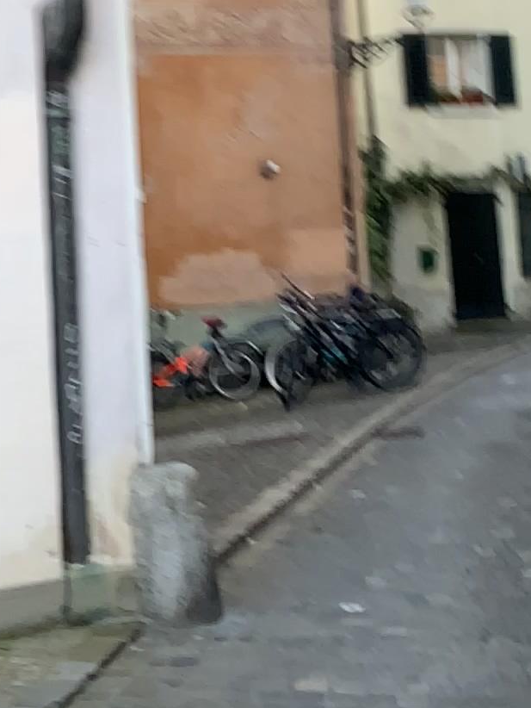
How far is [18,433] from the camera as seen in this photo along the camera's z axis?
4.83 meters

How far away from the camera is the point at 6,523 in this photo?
15.7 feet

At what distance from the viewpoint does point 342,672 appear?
428cm

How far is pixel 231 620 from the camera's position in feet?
15.8
